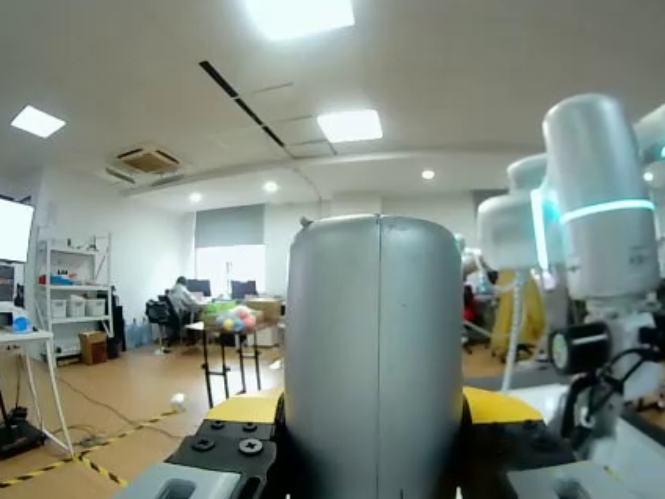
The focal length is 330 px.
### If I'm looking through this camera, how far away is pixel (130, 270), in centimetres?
roughly 458.3 centimetres

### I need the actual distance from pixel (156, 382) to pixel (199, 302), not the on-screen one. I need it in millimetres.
roughly 2001 millimetres

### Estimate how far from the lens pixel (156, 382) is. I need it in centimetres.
roughly 297.0 centimetres

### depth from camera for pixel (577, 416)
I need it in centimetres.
roughly 19.9 centimetres

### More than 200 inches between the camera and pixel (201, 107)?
no

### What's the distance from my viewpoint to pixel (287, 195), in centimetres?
roughly 522.6 centimetres

